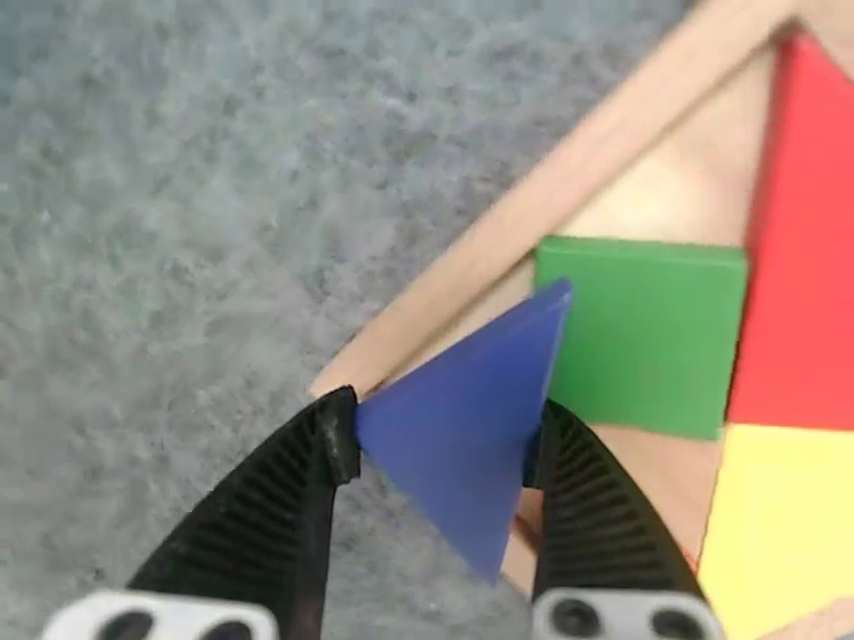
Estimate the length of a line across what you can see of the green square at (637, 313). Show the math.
Real span ≈ 3.9 cm
Edge pixels: (630, 426), (643, 241)
Apparent span = √((643 − 630)² + (426 − 241)²) = 185 px
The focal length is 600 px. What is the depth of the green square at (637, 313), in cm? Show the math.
Distance = focal length × real span / apparent span = 600 × 3.9 / 185 = 12.6 cm
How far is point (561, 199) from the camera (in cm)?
11.6
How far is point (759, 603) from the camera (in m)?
0.14
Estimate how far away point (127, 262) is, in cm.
13.9
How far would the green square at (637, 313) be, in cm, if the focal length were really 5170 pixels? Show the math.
Distance = focal length × real span / apparent span = 5170 × 3.9 / 185 = 109.0 cm
